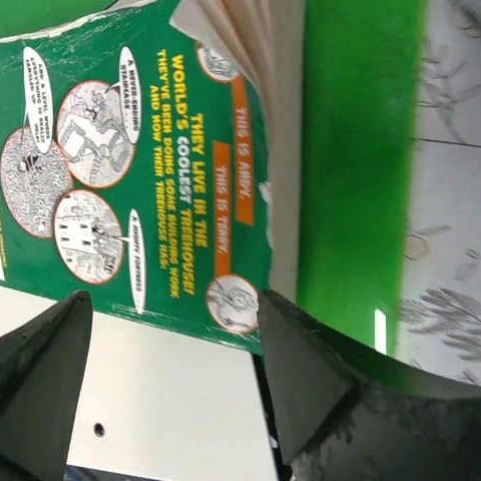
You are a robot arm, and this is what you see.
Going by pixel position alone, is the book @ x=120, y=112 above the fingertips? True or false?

True.

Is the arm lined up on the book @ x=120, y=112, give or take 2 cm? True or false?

False.

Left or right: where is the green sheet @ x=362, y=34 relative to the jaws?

Right.

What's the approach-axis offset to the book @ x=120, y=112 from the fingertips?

2.8 in.

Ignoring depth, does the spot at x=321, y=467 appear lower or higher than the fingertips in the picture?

Lower.

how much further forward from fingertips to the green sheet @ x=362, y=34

2.7 in.

